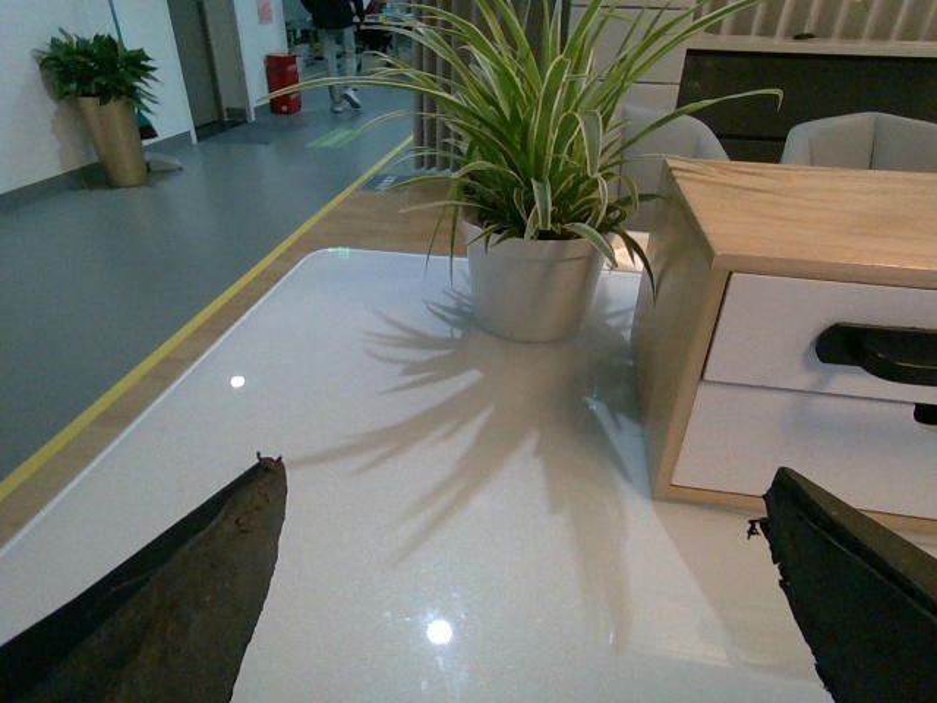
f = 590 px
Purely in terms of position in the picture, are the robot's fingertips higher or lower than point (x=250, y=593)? higher
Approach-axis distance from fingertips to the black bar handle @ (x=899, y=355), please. 218 mm
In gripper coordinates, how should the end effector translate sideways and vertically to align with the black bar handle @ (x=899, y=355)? 245 mm right, 98 mm down
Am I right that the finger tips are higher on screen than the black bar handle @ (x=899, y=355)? no
